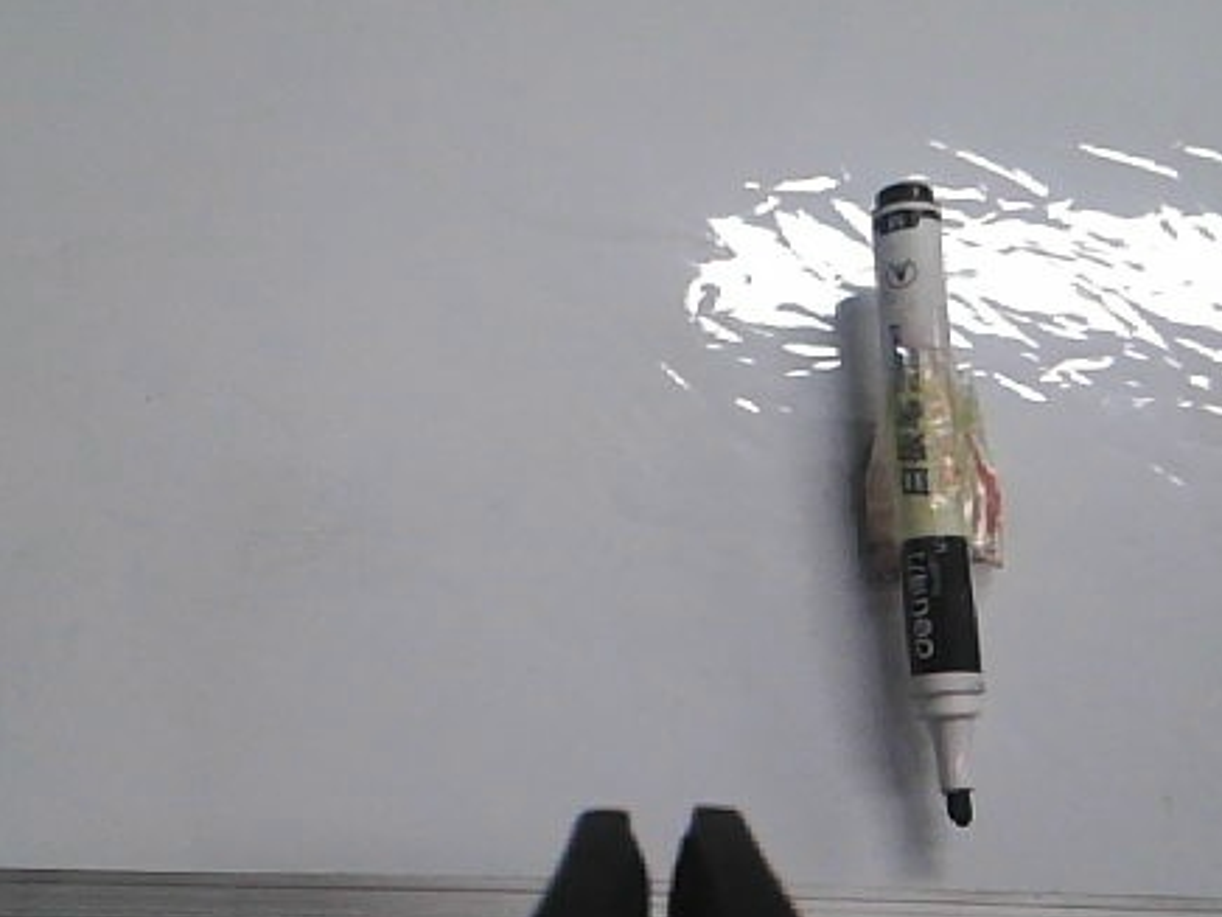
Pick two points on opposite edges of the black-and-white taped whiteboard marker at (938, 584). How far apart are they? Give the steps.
Physical span ~ 13.8 cm
Opposite edges: (906, 180), (958, 823)
Span in the image = sqrt((958 - 906)**2 + (823 - 180)**2) = 645 px
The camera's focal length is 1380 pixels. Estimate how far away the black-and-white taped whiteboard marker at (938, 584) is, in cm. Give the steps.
Distance = focal length * physical span / span in the image = 1380 * 13.8 / 645 = 29.5 cm
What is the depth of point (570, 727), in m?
0.29
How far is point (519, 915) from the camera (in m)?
0.28
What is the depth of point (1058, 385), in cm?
32.0
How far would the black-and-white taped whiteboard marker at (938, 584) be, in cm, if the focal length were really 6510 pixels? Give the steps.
Distance = focal length * physical span / span in the image = 6510 * 13.8 / 645 = 139.3 cm
